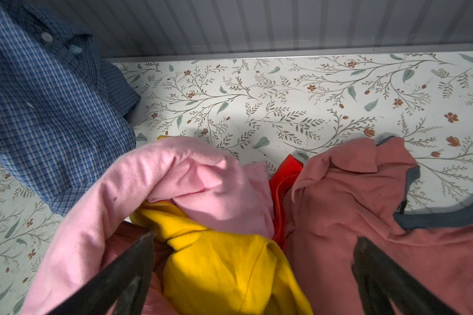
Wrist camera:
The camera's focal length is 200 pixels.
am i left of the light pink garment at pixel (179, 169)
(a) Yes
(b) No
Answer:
(b)
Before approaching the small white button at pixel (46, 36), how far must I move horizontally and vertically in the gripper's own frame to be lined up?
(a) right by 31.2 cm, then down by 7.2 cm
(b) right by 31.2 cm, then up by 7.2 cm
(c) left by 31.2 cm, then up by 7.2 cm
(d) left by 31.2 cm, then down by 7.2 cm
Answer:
(c)
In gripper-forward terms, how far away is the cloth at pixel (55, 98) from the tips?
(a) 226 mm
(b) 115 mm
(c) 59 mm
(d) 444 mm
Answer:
(a)
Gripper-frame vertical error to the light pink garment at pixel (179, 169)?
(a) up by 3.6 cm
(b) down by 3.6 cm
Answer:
(b)
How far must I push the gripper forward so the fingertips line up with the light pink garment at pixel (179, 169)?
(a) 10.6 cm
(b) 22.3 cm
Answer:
(a)
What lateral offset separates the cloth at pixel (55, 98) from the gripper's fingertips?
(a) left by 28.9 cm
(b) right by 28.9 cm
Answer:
(a)
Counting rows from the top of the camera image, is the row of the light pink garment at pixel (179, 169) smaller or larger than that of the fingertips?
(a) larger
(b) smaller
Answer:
(b)
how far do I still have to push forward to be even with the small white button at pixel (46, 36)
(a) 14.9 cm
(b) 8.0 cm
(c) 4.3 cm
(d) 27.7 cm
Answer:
(d)
